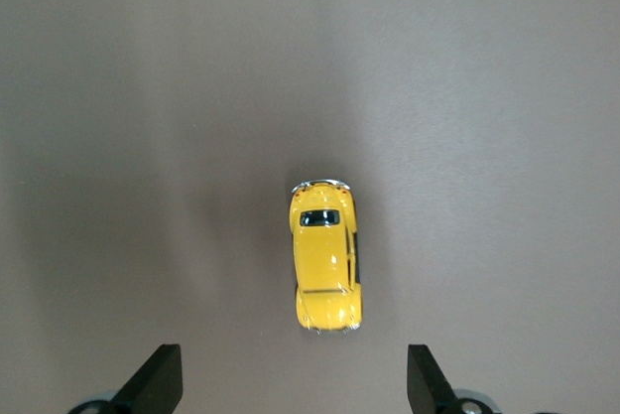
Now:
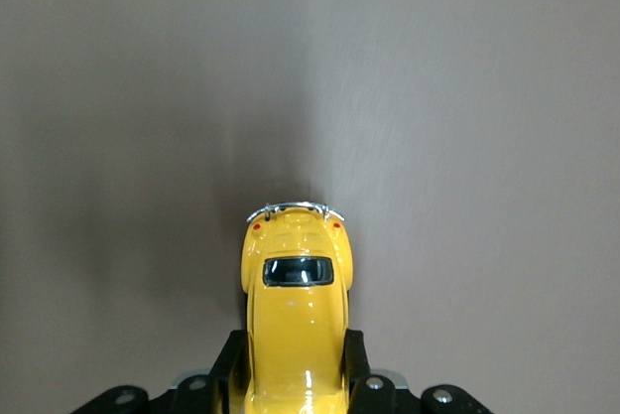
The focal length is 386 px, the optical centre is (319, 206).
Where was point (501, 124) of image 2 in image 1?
[494, 164]
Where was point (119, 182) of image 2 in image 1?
[241, 230]
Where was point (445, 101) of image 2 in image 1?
[450, 154]
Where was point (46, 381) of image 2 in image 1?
[208, 356]
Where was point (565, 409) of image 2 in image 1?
[580, 373]
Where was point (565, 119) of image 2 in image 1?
[546, 154]
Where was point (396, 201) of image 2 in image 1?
[422, 225]
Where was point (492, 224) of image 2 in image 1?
[497, 236]
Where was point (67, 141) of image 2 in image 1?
[209, 209]
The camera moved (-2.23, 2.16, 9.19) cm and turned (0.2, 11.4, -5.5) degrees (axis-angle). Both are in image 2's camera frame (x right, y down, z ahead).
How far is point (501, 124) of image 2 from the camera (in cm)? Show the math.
Same point in image 1: (494, 164)
Lens distortion: small
Without the rotation = (494, 164) rotated by (-0.2, -11.4, 5.5) degrees = (411, 180)
Shift in x = 411 - 501 = -90 px
Pixels from centre = 411 - 319 = 92 px
Depth = (focal length * move right - pixels from centre * move ahead) / shift = (386 * (-2.23) - 92 * 9.19) / (-90) = (-860.78 - 845.48) / (-90) = -1706.26 / (-90) = 19.0 cm
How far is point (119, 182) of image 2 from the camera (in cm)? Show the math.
Same point in image 1: (241, 230)
Lens distortion: small
Without the rotation = (241, 230) rotated by (-0.2, -11.4, 5.5) degrees = (154, 221)
Shift in y = 221 - 182 = 39 px
Pixels from centre = 221 - 206 = 15 px
Depth = (focal length * move down - pixels from centre * move ahead) / shift = (386 * 2.16 - 15 * 9.19) / 39 = (833.76 - 137.85) / 39 = 695.91 / 39 = 17.8 cm
